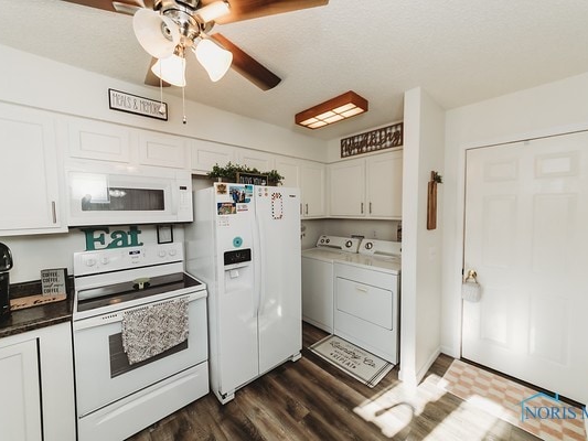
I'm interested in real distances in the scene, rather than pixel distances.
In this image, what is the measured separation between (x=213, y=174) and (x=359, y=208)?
1753 millimetres

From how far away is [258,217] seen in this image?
1.97 meters

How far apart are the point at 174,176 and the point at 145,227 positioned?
0.55 m

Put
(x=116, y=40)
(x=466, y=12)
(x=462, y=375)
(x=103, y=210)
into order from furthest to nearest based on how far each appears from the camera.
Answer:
1. (x=462, y=375)
2. (x=103, y=210)
3. (x=116, y=40)
4. (x=466, y=12)

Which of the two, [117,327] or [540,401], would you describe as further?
[540,401]

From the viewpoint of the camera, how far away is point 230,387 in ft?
6.07

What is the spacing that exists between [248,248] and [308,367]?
129 cm

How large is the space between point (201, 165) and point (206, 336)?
4.75 feet

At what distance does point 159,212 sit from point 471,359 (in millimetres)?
3124

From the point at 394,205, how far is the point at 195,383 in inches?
96.4

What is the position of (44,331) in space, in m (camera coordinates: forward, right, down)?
(1.34, -1.36, 0.60)

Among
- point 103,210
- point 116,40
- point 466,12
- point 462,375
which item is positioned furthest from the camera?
point 462,375

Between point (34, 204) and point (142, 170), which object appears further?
point (142, 170)

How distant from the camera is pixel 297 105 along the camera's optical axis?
7.27ft

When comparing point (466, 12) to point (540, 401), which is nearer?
point (466, 12)

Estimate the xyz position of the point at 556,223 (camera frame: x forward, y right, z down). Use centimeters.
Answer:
(180, 202, 2)

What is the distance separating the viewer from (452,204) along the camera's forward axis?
7.50 feet

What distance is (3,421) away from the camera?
1.26 meters

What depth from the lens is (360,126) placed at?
2.74m

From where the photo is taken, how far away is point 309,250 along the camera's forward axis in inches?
129

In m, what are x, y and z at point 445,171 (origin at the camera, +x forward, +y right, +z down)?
(2.32, 1.49, -0.48)

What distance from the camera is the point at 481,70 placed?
1.64 metres

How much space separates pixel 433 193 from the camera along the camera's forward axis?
204cm
